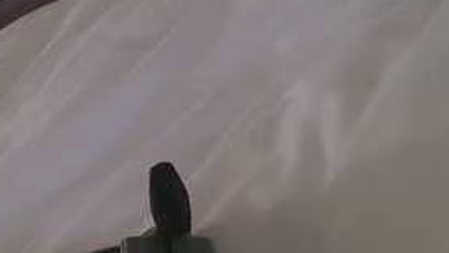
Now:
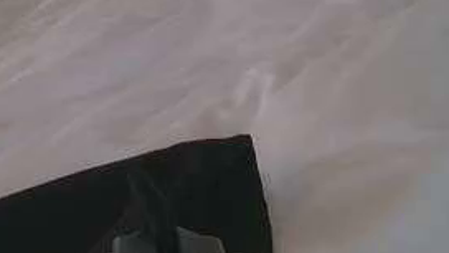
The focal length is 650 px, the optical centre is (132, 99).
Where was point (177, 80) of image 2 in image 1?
[189, 130]
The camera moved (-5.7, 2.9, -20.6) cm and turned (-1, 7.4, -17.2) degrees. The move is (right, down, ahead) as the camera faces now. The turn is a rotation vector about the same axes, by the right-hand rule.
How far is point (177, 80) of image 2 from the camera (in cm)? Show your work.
In image 1: (189, 130)
Lens distortion: small
Without the rotation = (189, 130) rotated by (1, -7.4, 17.2) degrees = (96, 122)
Parallax in x = 96 - 177 = -81 px
Pixels from centre = 96 - 132 = -36 px
Depth = (focal length × move right - pixels from centre × move ahead) / parallax = (650 × (-5.7) - (-36) × (-20.6)) / (-81) = (-3705 - 741.6) / (-81) = -4446.6 / (-81) = 54.9 cm
